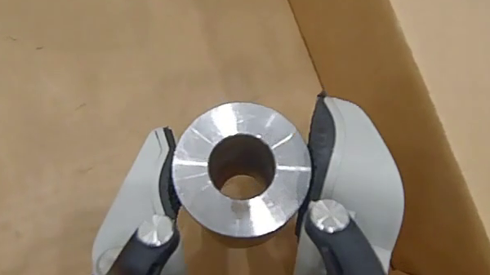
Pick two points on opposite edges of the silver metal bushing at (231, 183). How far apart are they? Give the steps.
Real size ≈ 3.8 cm
Edges: (200, 224), (284, 116)
Size in pixels = √((284 − 200)² + (224 − 116)²) = 137 px
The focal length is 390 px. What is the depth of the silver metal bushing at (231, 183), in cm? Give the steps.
Distance from the camera = focal length × real size / size in pixels = 390 × 3.8 / 137 = 10.8 cm
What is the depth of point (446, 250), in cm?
13.3
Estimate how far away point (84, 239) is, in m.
0.17
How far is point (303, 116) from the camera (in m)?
0.18
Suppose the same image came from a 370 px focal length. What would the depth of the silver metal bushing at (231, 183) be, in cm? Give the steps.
Distance from the camera = focal length × real size / size in pixels = 370 × 3.8 / 137 = 10.3 cm
